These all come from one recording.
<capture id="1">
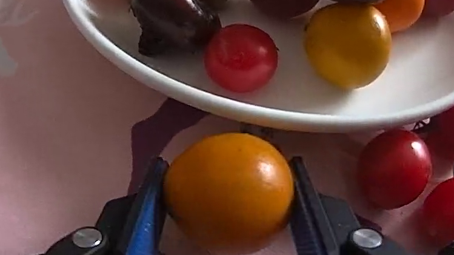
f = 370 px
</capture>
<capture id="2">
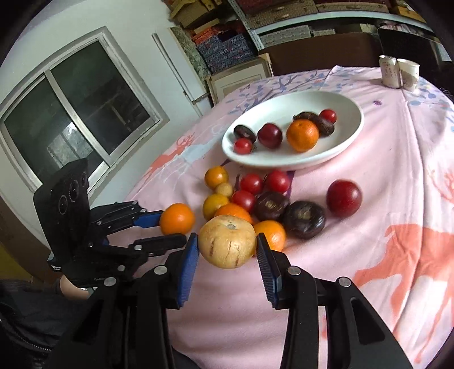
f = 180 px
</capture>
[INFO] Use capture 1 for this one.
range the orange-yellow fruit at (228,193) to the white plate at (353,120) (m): 0.049
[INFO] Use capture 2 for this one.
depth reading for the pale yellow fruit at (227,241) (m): 0.107
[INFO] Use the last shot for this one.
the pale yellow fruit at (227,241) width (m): 0.039
